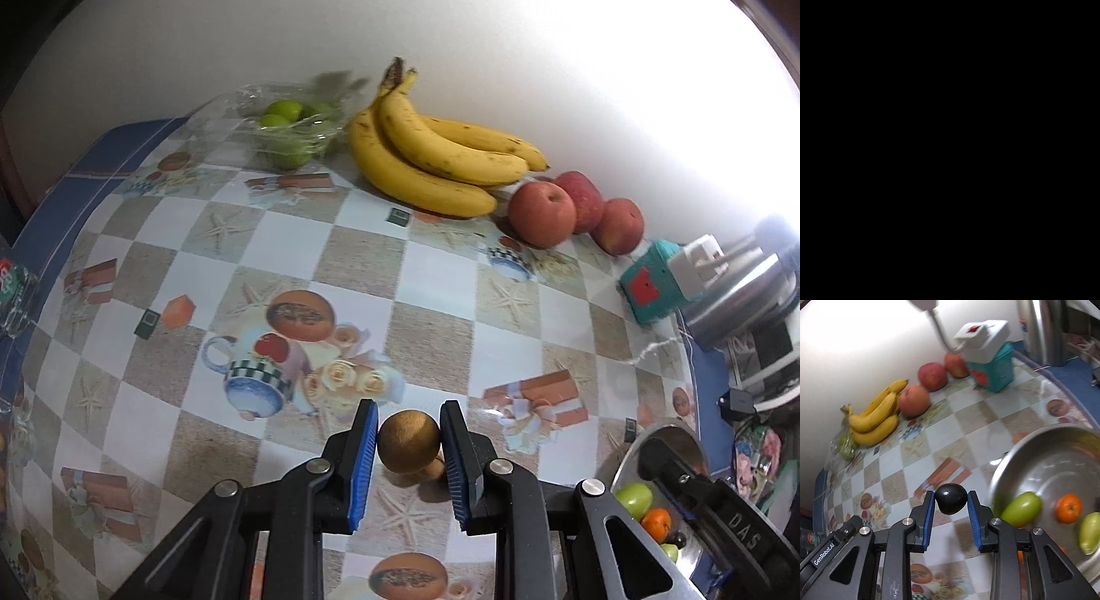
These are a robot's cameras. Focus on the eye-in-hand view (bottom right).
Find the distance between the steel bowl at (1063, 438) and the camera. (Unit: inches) 6.0 inches.
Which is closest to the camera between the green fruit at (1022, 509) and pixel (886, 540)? Pixel (886, 540) is closer.
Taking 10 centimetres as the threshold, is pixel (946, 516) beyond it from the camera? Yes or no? Yes.
